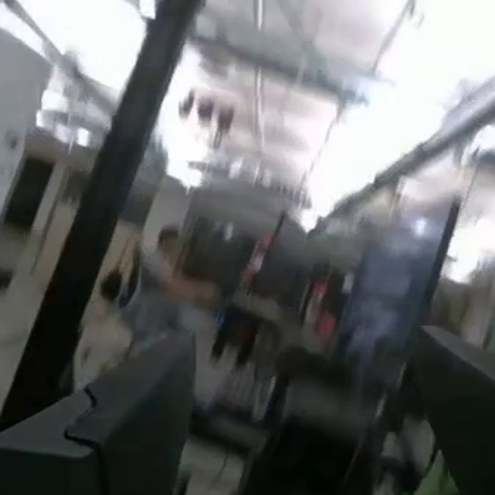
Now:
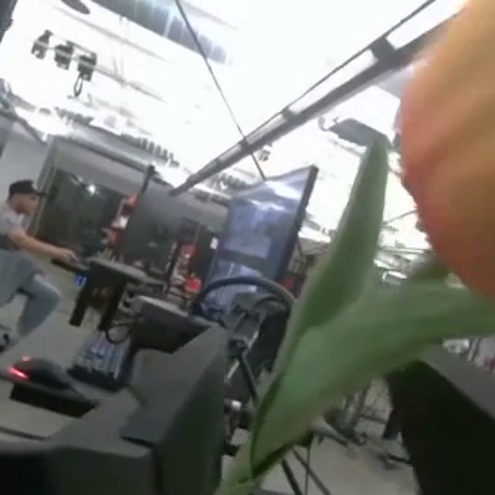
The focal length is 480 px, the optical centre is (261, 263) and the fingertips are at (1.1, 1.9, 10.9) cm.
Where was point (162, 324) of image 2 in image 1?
[311, 362]
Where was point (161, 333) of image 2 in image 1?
[310, 370]
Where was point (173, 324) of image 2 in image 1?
[315, 362]
